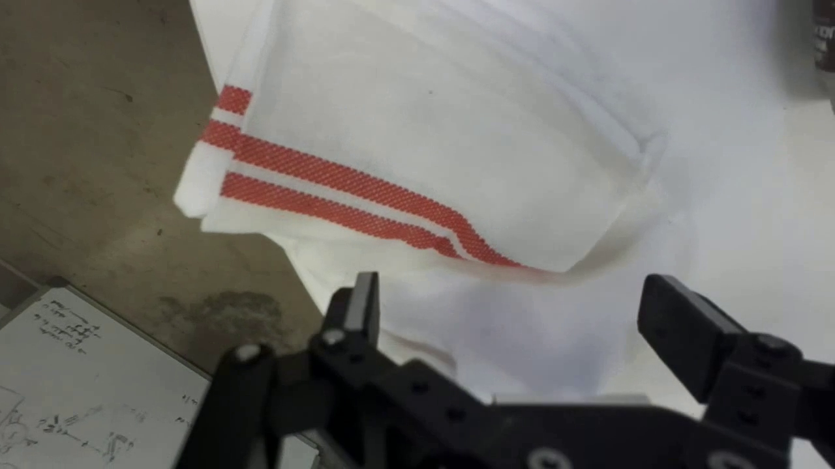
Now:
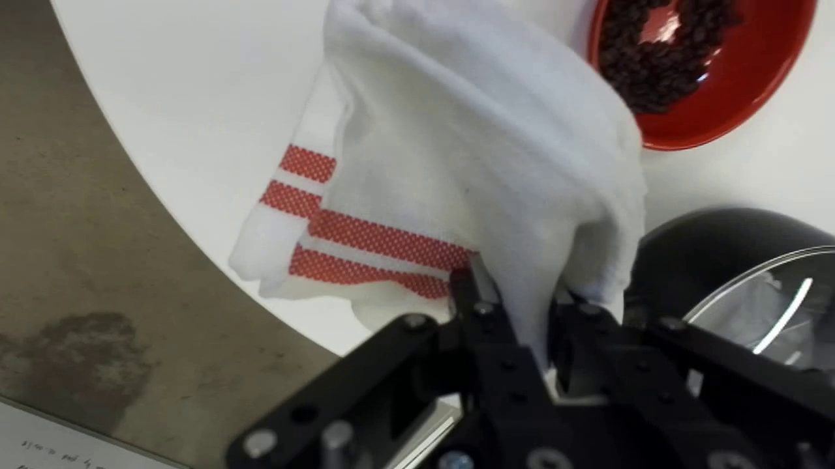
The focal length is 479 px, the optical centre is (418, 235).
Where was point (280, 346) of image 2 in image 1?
hidden
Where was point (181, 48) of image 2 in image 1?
[373, 137]
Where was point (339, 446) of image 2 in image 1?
on the gripper
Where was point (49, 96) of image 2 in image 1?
hidden
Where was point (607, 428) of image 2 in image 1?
on the gripper
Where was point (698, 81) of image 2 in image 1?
out of view
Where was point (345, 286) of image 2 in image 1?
moved
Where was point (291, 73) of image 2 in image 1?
[536, 183]
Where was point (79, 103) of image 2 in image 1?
hidden
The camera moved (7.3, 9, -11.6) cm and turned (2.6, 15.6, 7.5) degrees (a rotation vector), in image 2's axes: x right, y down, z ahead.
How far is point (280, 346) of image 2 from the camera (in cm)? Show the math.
Same point in image 1: hidden, so can't triangulate
Depth ~ 137.4 cm
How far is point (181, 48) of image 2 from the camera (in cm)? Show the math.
Same point in image 1: (373, 137)
Lens distortion: small
Without the rotation = (373, 137) rotated by (-2.6, -15.6, -7.5) degrees = (224, 170)
Shift in y = 170 - 48 = 122 px
Pixels from centre = 170 - 235 = -65 px
Depth = (focal length * move down - pixels from centre * move ahead) / shift = (479 * 9 - (-65) * (-11.6)) / 122 = (4311 - 754) / 122 = 3557 / 122 = 29.2 cm
